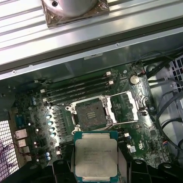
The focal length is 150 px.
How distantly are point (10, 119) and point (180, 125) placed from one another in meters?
0.372

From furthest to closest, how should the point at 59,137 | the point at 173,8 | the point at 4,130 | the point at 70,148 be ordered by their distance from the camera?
1. the point at 173,8
2. the point at 59,137
3. the point at 4,130
4. the point at 70,148

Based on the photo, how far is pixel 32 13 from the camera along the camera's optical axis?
0.379 m

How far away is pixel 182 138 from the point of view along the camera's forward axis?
34.5 cm

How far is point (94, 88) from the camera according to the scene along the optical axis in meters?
0.338

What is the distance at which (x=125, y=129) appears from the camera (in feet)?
1.033

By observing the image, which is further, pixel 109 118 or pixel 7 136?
pixel 109 118

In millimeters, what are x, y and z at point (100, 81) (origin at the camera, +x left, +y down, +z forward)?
(-21, -22, 339)

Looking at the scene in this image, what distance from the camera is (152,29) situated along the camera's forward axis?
198mm

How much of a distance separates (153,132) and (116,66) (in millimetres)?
166

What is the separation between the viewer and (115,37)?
0.196 meters

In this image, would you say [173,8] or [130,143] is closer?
[130,143]

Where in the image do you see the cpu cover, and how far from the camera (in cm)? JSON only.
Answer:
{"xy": [127, 107], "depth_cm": 33.8}

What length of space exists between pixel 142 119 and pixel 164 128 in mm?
59

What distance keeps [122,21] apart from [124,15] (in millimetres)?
20

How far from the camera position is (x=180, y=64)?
316 mm

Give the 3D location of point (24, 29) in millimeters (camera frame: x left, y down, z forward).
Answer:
(169, -157, 374)

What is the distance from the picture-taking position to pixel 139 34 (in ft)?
0.646
